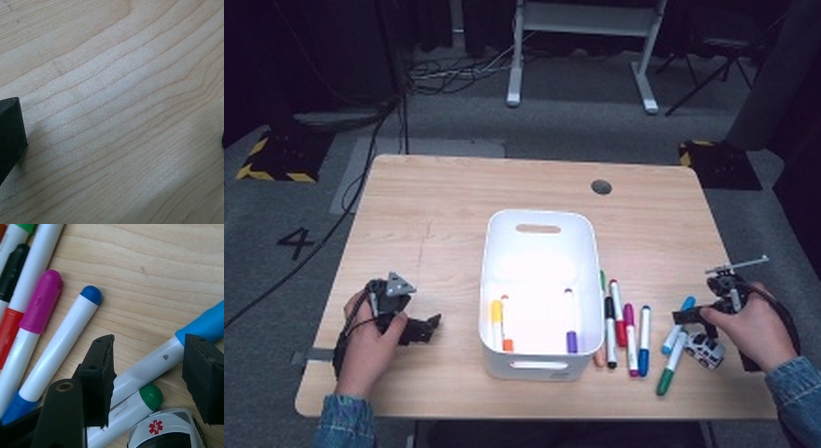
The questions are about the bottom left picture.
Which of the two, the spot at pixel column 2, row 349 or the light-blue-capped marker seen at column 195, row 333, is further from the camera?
spot at pixel column 2, row 349

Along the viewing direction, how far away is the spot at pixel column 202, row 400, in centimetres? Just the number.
7.2

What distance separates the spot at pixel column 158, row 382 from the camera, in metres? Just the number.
0.127

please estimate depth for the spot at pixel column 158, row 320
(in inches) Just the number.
5.2

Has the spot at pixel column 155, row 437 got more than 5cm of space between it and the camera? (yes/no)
Yes.

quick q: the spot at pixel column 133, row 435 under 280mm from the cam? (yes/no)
Yes.

